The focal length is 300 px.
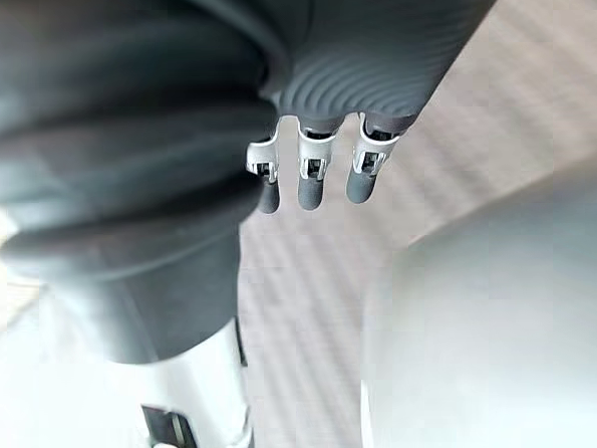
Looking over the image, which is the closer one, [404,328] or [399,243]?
[404,328]

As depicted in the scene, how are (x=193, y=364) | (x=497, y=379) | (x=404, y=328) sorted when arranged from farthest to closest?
(x=404, y=328) → (x=497, y=379) → (x=193, y=364)

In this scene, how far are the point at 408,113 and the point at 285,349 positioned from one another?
64.6cm

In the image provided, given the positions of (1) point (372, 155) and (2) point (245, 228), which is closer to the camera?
(1) point (372, 155)

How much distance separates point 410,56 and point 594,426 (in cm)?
14.3

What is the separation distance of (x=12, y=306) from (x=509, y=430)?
1668mm

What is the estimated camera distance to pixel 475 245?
19.0 centimetres

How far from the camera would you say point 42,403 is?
1.034 meters

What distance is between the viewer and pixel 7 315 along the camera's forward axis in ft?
4.005

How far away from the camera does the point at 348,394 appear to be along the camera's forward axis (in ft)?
1.889

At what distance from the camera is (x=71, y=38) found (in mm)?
35

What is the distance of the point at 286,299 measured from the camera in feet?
2.248

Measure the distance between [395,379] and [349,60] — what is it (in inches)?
7.54

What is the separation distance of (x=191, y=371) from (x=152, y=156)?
0.138ft

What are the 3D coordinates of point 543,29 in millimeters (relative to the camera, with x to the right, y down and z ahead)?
(458, -364, 580)

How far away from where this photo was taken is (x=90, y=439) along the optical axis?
0.875 metres

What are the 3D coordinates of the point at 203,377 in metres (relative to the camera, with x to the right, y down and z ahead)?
(-0.020, 0.032, 0.061)

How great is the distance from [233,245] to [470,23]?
0.071 metres

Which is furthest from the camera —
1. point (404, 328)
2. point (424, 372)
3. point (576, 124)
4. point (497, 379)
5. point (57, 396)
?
point (57, 396)

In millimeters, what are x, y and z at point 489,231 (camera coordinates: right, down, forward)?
(118, 5, 191)

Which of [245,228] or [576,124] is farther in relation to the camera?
[245,228]

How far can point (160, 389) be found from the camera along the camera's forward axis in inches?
2.31

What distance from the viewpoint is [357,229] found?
25.57 inches
